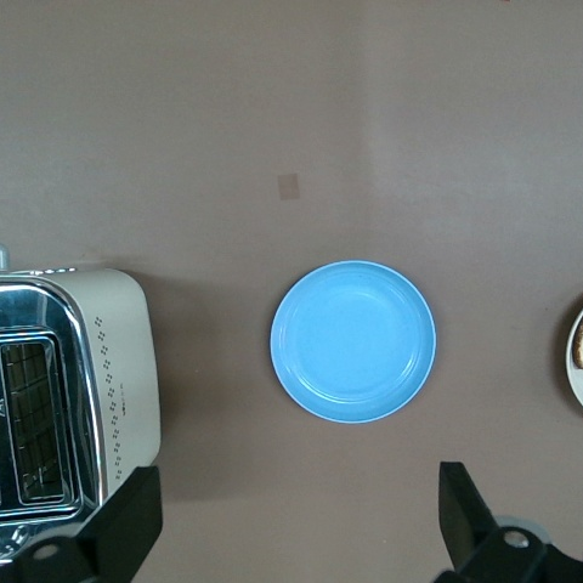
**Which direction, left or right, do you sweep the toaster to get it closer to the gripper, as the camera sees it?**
Right

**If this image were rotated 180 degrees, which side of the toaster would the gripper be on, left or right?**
Left

